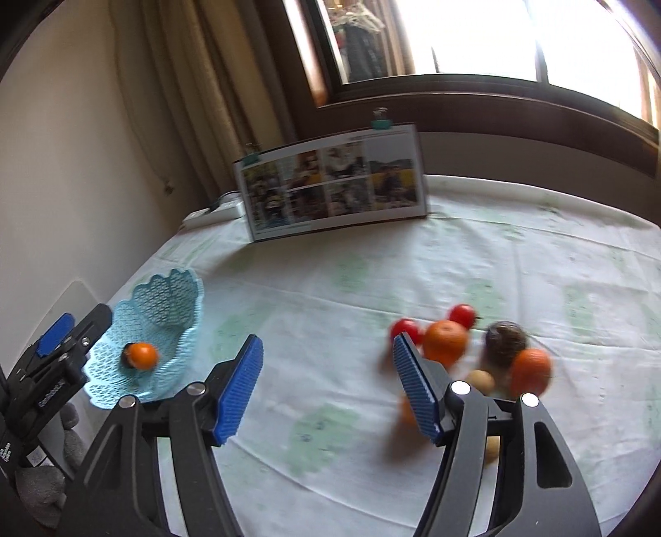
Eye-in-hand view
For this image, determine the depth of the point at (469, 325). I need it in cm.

The camera is 19.1 centimeters from the point at (469, 325).

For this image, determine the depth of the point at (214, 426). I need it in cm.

The camera is 5.9 centimeters from the point at (214, 426).

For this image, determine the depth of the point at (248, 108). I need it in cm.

The camera is 65.1 centimeters from the point at (248, 108).

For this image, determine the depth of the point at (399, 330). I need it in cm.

The camera is 20.1 centimeters from the point at (399, 330).

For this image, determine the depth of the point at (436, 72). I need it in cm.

The camera is 58.9 centimeters from the point at (436, 72).

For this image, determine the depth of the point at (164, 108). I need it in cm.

The camera is 65.2 centimeters from the point at (164, 108).

